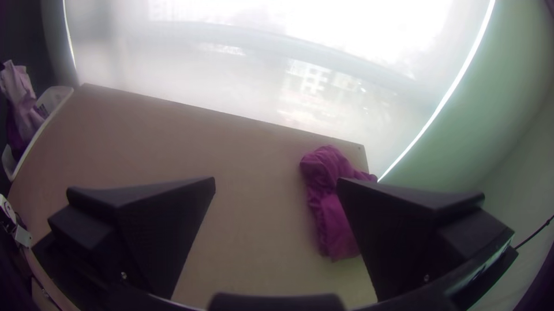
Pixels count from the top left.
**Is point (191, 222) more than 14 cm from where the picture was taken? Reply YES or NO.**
NO

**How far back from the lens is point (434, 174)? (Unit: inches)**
~32.5 in

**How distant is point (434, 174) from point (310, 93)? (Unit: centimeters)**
~85.8 cm

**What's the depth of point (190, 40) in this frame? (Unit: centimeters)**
~60.6 cm

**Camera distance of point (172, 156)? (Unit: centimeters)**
~44.4 cm

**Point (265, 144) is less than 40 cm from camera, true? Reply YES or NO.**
NO

